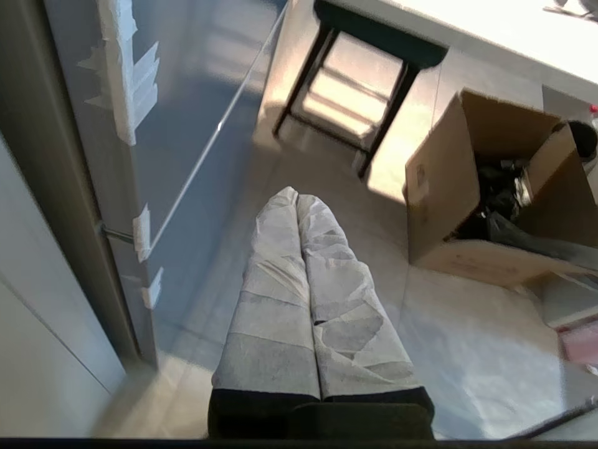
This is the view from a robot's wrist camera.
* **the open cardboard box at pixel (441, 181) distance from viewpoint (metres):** 1.43
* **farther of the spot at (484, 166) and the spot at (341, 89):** spot at (341, 89)
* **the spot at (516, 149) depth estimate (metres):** 1.63
